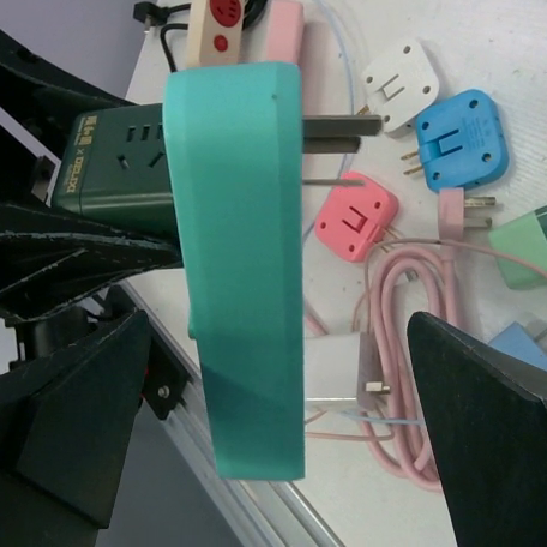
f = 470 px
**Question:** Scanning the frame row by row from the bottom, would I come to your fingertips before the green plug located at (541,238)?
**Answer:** Yes.

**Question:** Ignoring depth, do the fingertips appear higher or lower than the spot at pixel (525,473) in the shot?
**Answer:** In the shot, the fingertips appear higher than the spot at pixel (525,473).

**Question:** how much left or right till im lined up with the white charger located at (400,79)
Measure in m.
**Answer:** Roughly 0.090 m to the right.

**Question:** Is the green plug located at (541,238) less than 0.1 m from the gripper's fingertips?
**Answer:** no

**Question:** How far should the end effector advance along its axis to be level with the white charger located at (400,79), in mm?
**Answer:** Looks like 257 mm.

